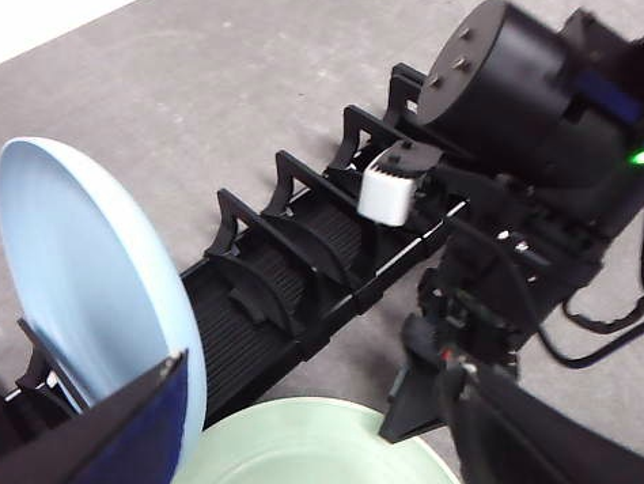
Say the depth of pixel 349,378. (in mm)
Around 424mm.

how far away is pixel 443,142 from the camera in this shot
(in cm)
Looks like 27.2cm.

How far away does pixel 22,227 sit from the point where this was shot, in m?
Its depth is about 0.388m.

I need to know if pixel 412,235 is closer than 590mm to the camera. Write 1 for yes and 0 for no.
1

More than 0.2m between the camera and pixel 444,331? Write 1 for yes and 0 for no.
1

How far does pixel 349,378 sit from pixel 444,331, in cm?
roughly 12.7cm

